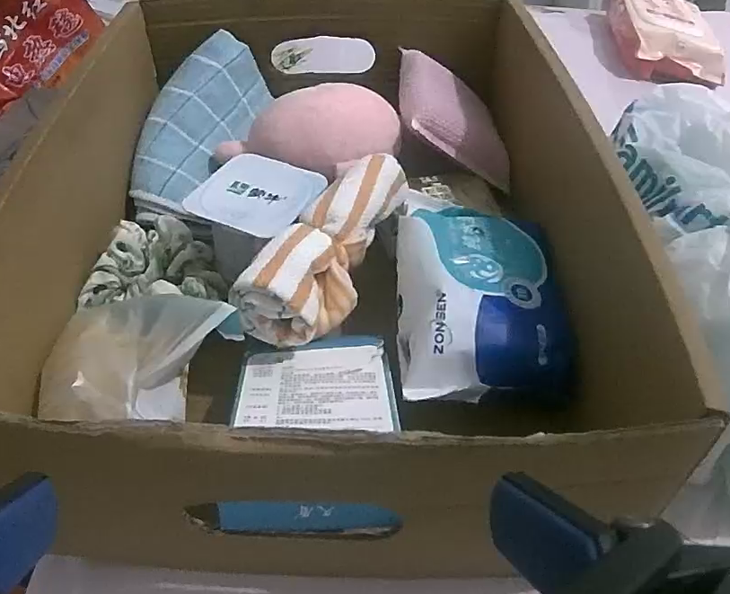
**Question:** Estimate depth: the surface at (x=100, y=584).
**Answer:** 26.0 cm or so.

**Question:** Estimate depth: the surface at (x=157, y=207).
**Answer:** 39.8 cm or so.

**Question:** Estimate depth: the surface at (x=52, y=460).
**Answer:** 20.4 cm or so.

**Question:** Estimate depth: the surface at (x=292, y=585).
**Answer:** 26.6 cm or so.

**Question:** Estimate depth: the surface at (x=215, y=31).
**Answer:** 45.4 cm or so.

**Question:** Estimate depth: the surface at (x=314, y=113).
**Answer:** 37.7 cm or so.

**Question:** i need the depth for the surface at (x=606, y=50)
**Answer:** It's roughly 67.7 cm from the lens.

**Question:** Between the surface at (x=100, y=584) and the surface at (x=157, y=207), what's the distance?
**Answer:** 22.9 cm or so.

